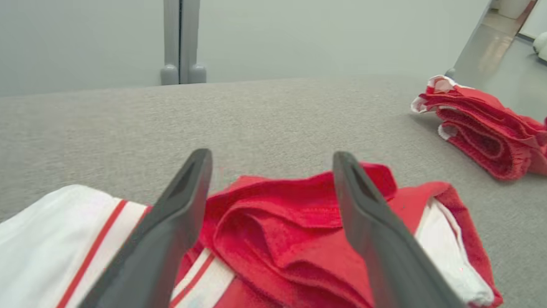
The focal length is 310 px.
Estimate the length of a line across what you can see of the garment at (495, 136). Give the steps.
True size ~ 7.0 cm
Edge pixels: (483, 167), (506, 108)
Size in the image = sqrt((506 - 483)**2 + (167 - 108)**2) = 63 px
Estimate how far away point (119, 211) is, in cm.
17.3
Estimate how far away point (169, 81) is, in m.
0.729
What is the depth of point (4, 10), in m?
0.518
